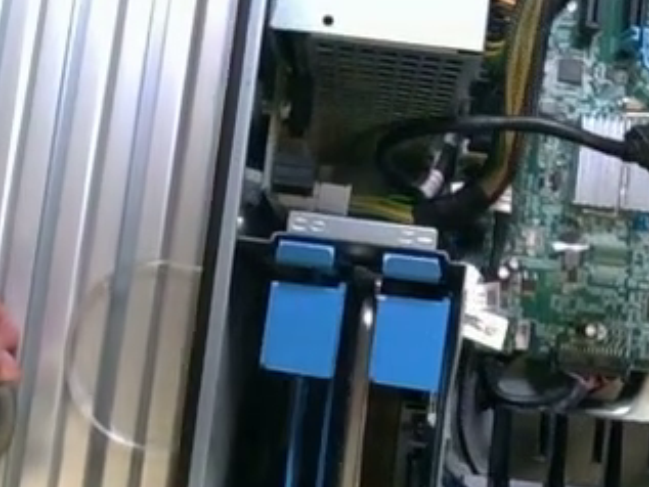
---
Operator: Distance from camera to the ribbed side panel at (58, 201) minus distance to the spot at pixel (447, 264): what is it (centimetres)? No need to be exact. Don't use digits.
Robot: Seventeen centimetres
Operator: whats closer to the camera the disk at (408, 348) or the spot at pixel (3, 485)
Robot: The disk at (408, 348)
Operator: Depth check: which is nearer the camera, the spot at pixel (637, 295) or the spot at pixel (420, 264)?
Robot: The spot at pixel (420, 264)
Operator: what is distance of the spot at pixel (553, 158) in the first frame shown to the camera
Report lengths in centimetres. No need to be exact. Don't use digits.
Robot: Thirty-eight centimetres
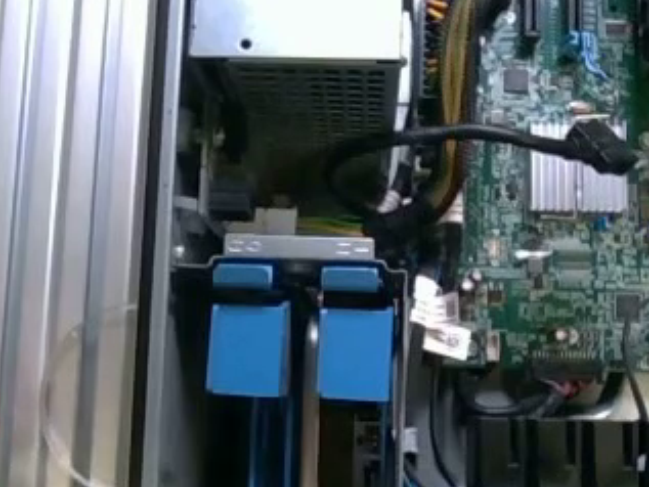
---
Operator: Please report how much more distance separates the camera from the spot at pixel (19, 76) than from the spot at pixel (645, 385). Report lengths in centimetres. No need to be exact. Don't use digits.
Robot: Six centimetres
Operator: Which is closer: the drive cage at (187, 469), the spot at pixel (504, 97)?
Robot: The drive cage at (187, 469)
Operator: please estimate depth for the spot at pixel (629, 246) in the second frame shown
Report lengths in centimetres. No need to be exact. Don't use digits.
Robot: Thirty-seven centimetres
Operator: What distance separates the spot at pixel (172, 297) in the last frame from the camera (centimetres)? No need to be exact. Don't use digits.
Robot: Twenty-three centimetres
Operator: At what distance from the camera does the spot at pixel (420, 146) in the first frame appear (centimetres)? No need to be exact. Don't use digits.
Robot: Thirty-four centimetres
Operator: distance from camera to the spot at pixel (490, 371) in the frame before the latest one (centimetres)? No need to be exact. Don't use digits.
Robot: Thirty-seven centimetres
